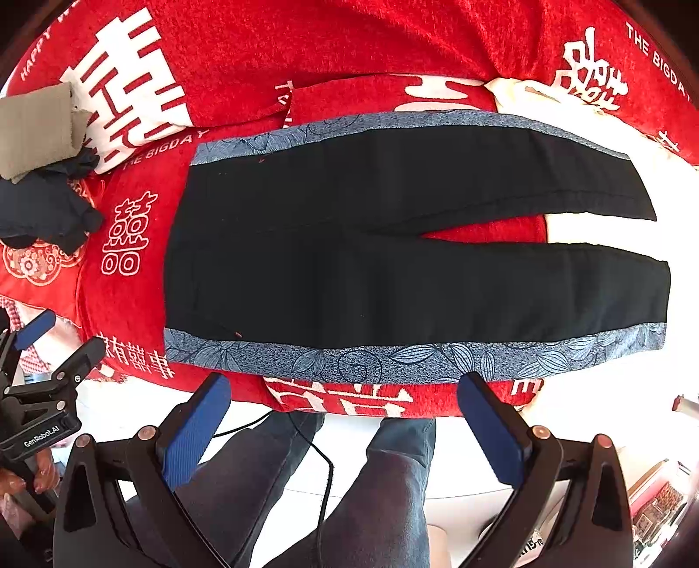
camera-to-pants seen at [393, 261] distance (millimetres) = 258
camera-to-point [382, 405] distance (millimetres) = 328
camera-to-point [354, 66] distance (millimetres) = 306
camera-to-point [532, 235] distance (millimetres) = 262
